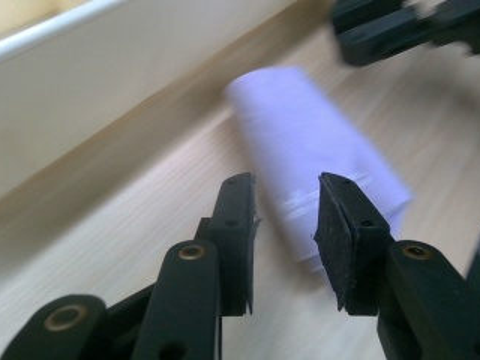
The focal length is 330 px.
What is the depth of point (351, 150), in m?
0.14
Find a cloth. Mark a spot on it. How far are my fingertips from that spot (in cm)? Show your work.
Where the fingertips would meet: pixel (284, 198), depth ≈ 11.2 cm
Cloth: pixel (312, 141), depth ≈ 13.8 cm
Ahead = object depth − fingertip depth = 13.8 − 11.2 = 2.6 cm
Right of the fingertips ≈ 1.4 cm
Down from the fingertips ≈ -2.3 cm
Straight-line distance = √(ahead² + right² + down²) = √(2.6² + 1.4² + (-2.3)²) = 3.7 cm
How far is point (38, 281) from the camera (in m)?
0.12
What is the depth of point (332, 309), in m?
0.16
